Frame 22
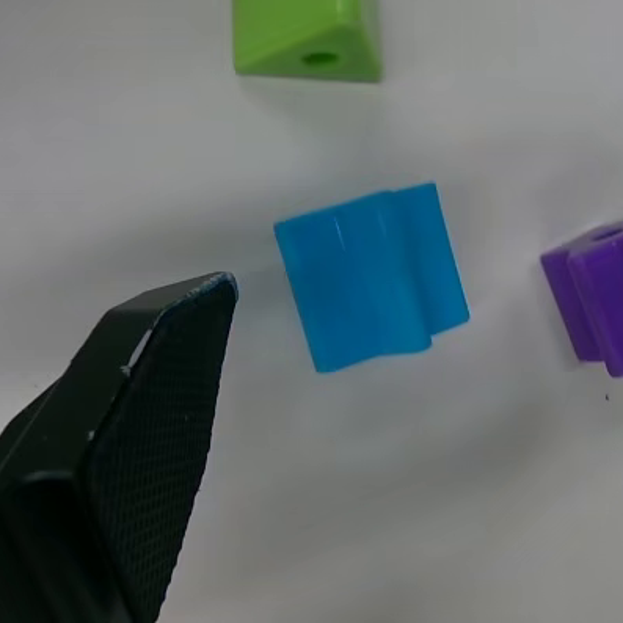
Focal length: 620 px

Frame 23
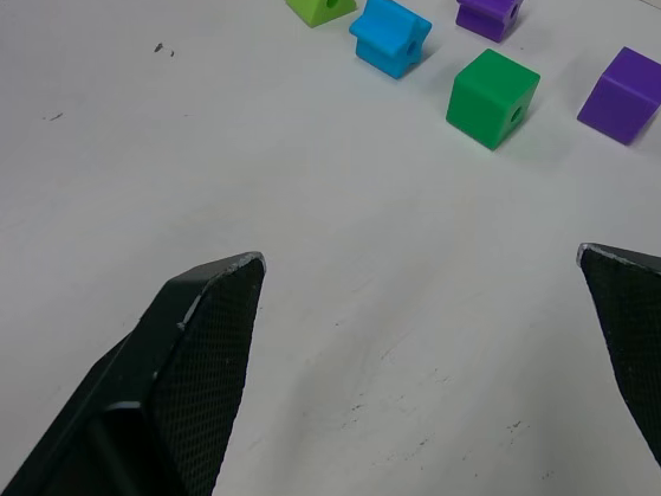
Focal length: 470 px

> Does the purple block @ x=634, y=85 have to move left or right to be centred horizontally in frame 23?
left
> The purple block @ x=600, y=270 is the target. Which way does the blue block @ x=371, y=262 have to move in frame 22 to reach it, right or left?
right
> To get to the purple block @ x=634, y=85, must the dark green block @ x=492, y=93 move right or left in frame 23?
right
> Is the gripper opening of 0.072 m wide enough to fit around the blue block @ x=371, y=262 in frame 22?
Yes.
